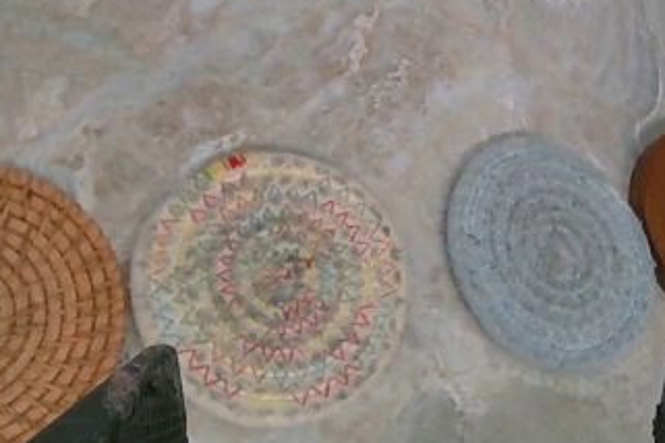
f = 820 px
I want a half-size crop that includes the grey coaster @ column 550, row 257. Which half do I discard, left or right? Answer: left
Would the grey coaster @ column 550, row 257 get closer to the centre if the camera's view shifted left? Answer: no
